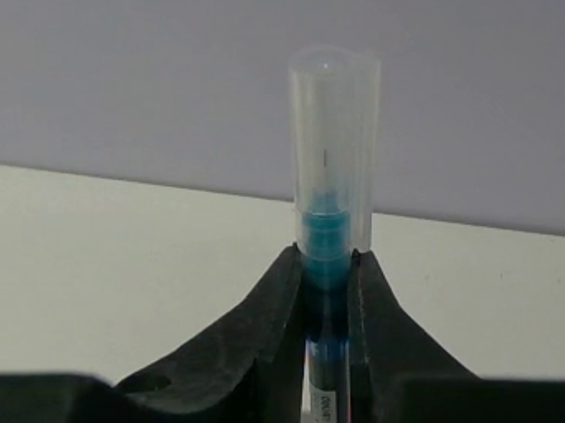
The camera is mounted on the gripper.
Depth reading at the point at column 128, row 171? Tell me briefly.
Approximately 0.452 m.
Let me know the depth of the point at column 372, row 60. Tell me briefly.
Depth: 0.343 m.
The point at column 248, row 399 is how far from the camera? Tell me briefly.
Around 0.075 m.
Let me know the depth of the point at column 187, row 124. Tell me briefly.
0.409 m.
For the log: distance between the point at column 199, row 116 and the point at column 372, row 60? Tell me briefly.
About 0.117 m.
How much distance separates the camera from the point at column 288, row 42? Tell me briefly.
The depth is 0.348 m.
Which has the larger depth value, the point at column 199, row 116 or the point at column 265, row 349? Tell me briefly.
The point at column 199, row 116 is deeper.
